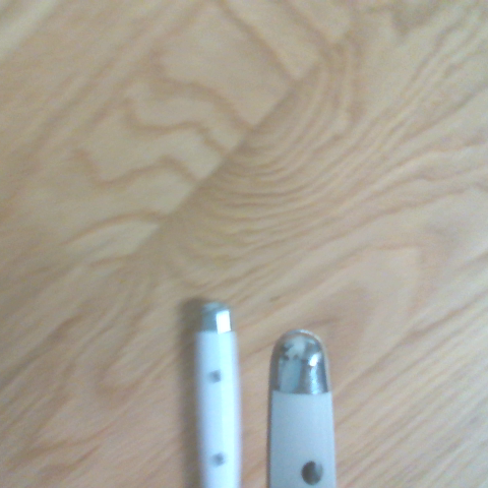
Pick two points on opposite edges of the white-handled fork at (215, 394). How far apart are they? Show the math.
Actual size ≈ 1.9 cm
Opposite edges: (195, 395), (240, 394)
Size in the image = √((240 - 195)² + (395 - 394)²) = 45 px
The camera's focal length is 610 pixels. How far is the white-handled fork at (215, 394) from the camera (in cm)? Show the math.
Depth = focal length × actual size / size in the image = 610 × 1.9 / 45 = 25.8 cm
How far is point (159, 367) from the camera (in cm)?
27.8
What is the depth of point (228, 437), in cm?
26.0
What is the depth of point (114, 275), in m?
0.281
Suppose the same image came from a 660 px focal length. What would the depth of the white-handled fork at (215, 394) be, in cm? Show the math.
Depth = focal length × actual size / size in the image = 660 × 1.9 / 45 = 27.9 cm
